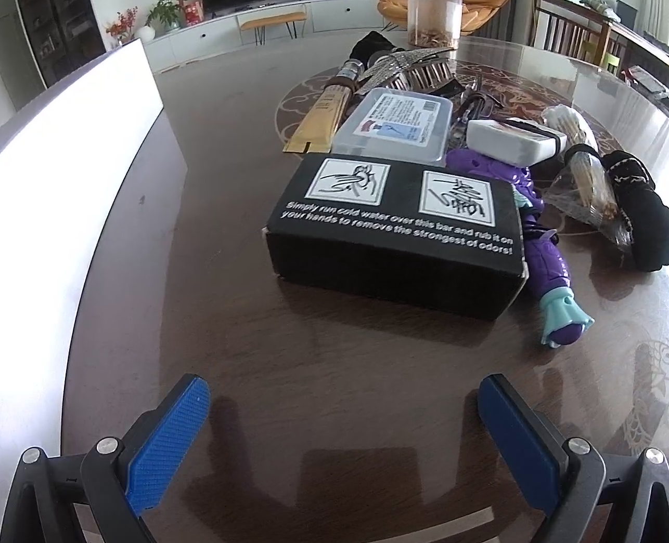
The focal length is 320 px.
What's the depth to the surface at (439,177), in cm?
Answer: 12.4 cm.
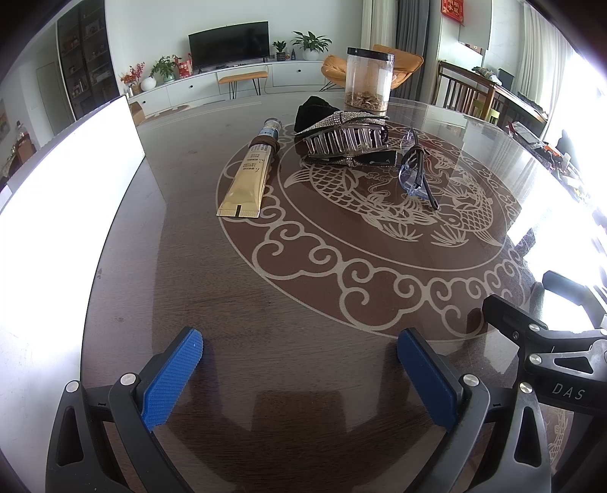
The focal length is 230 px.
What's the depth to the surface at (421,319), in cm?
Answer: 12.0 cm.
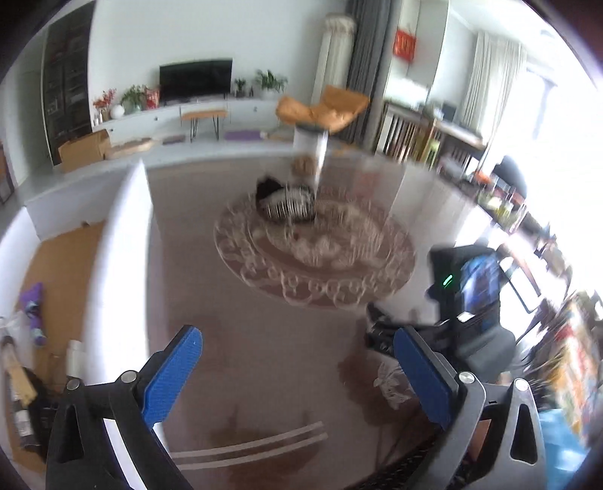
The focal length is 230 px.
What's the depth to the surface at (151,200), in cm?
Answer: 38.5 cm.
